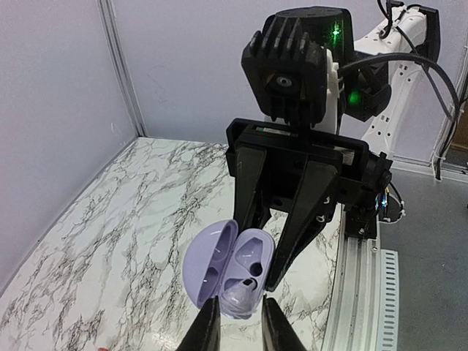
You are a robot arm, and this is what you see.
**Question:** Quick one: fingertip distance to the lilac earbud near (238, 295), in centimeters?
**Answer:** 1.8 cm

